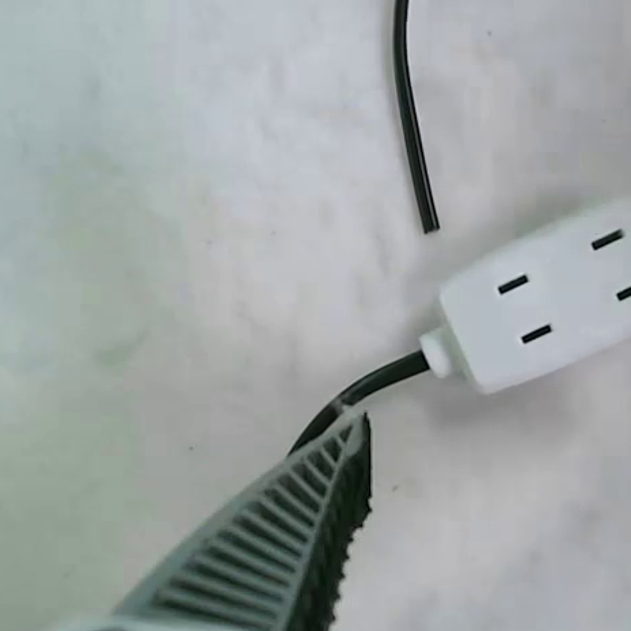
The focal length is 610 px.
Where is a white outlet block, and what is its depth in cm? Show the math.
Pixel: (558, 293)
Opposite edges: (516, 240), (571, 363)
Apparent size = √((571 - 516)² + (363 - 240)²) = 135 px
True size ≈ 2.8 cm
Distance from the camera = focal length × true size / apparent size = 610 × 2.8 / 135 = 12.7 cm
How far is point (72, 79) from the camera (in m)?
0.172
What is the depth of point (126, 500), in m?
0.164
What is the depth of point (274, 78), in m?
0.161
